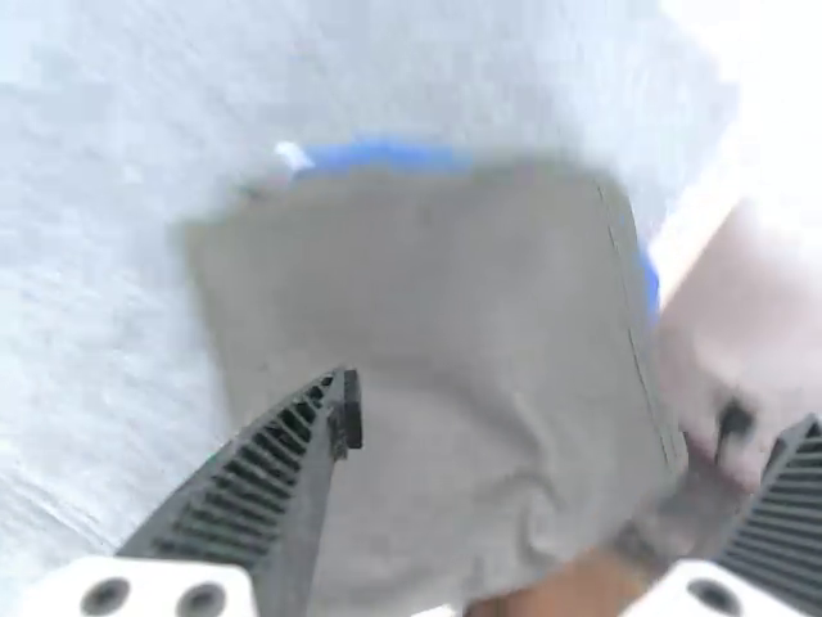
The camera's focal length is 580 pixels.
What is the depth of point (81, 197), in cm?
28.8
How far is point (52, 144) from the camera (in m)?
0.29
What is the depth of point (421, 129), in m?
0.30
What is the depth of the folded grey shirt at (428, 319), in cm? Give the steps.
True size ≈ 22.1 cm
Endpoints: (391, 166), (495, 592)
Apparent size = √((495 - 391)² + (592 - 166)²) = 439 px
Depth = focal length · true size / apparent size = 580 · 22.1 / 439 = 29.2 cm
